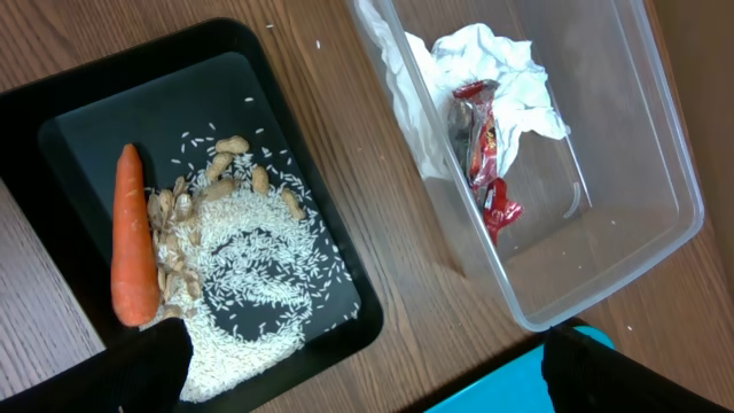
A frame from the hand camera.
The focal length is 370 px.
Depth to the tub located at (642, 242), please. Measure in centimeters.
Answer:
I'd estimate 30 centimeters.
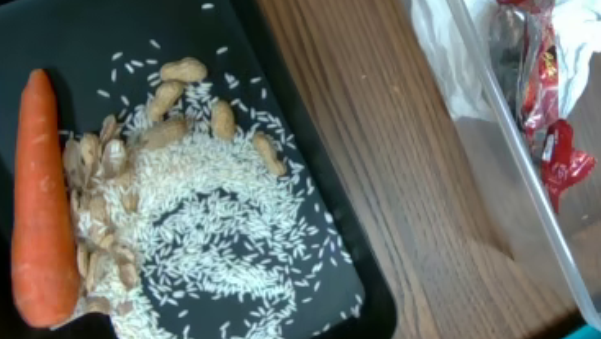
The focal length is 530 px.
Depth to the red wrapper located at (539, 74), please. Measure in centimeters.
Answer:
I'd estimate 29 centimeters.
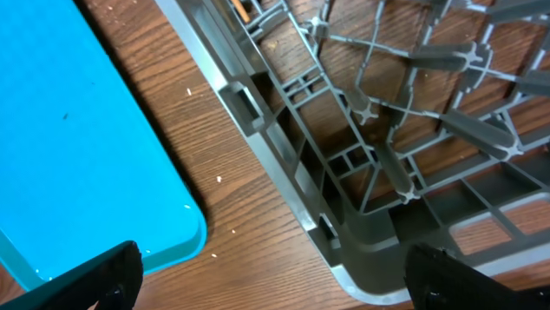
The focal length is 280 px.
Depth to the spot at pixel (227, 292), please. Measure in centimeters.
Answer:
I'd estimate 33 centimeters.
